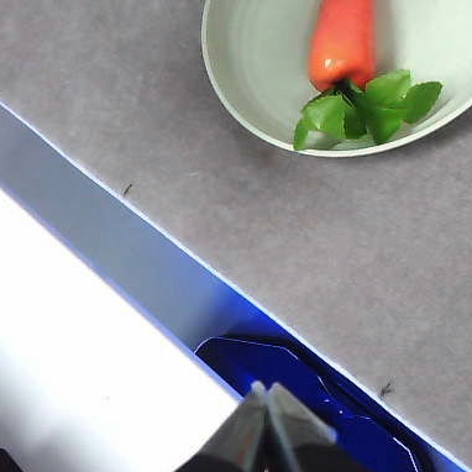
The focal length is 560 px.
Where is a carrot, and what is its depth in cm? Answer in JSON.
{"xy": [341, 54], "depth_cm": 30.9}
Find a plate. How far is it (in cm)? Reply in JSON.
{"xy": [460, 43], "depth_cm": 32.9}
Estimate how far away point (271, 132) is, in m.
0.345
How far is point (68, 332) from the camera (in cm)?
38.1
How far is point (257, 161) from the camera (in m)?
0.358
